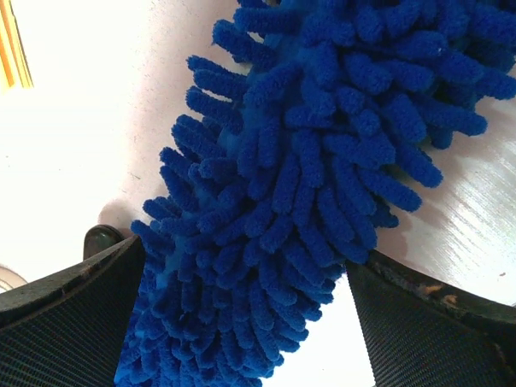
The left/right displacement of the fluffy blue duster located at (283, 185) relative to the tool tip is 1.3 cm to the right.
